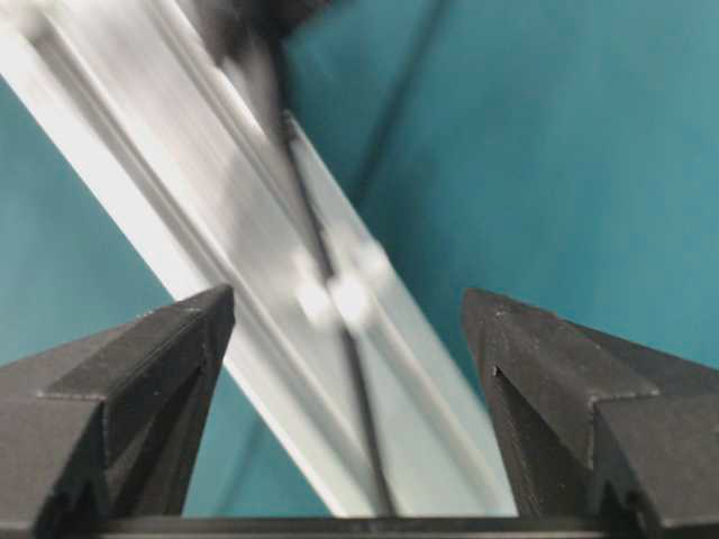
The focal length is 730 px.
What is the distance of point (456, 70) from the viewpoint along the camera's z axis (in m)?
0.26

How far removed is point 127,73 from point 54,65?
0.02m

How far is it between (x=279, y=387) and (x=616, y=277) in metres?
0.15

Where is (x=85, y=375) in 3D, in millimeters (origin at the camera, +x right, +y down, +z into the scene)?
(-38, 13, 102)

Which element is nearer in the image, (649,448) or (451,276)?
(649,448)

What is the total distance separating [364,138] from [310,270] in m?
0.06

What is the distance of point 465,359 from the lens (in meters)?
0.28

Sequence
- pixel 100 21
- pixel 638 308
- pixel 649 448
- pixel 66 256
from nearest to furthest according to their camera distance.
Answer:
pixel 649 448 < pixel 100 21 < pixel 66 256 < pixel 638 308

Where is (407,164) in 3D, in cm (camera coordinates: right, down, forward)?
(1.9, -4.2, 26.3)

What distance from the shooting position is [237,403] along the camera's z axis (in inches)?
10.10

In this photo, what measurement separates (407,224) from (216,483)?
0.12m

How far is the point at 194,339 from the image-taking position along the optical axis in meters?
0.13

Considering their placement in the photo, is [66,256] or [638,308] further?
[638,308]

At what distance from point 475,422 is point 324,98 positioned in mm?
128

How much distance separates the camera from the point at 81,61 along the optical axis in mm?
203

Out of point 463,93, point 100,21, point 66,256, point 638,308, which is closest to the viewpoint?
point 100,21

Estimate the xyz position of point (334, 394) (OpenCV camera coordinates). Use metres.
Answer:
(-0.007, 0.037, 0.241)

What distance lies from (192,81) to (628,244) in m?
0.18

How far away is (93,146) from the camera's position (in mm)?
208

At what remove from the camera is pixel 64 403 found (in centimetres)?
9.2

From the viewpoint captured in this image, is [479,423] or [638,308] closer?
[479,423]

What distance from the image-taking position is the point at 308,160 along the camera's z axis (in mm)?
227

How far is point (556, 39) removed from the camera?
0.27 m
